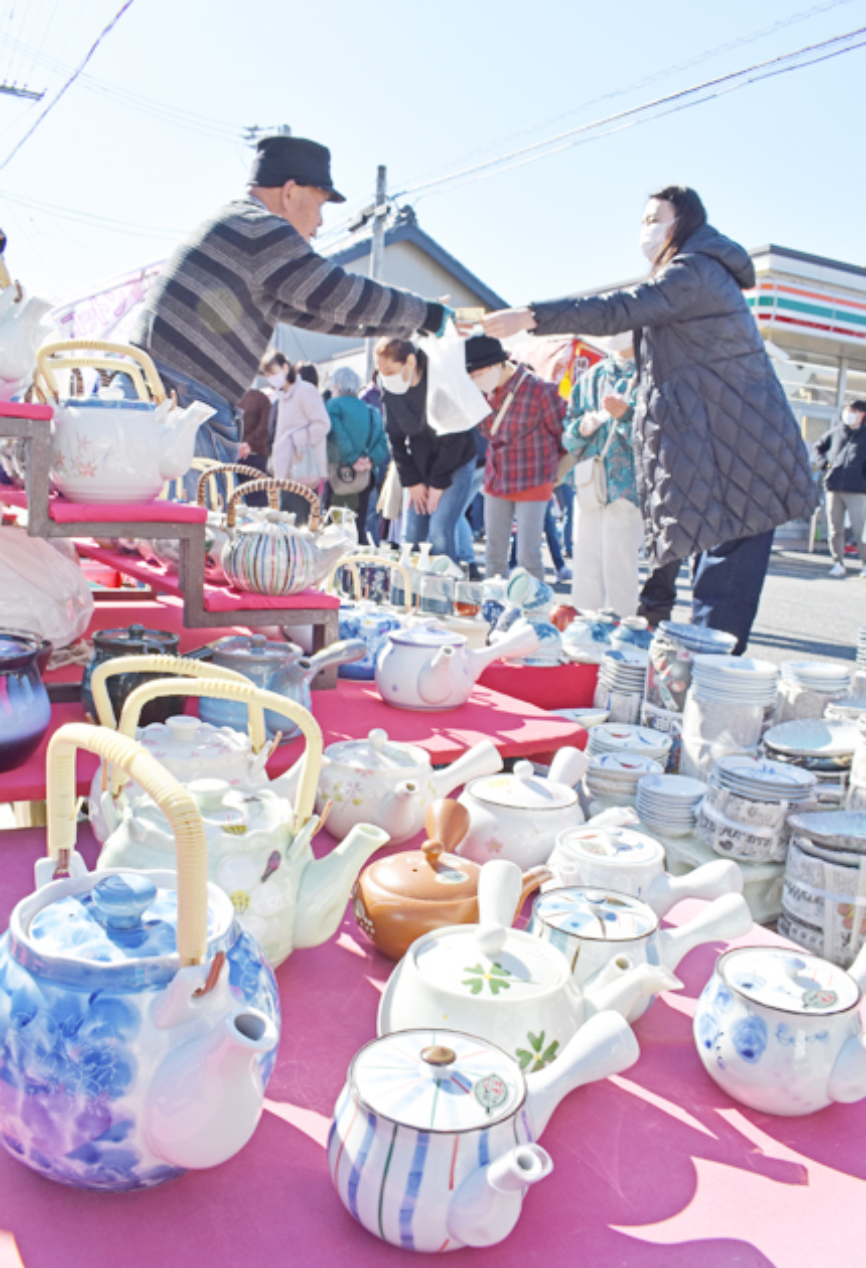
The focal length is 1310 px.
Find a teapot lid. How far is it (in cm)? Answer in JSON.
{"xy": [109, 922], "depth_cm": 71.3}
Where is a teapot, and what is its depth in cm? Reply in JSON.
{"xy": [506, 981], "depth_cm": 79.4}
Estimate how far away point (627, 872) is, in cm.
95.0
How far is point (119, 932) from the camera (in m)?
0.716
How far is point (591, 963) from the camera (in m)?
0.861
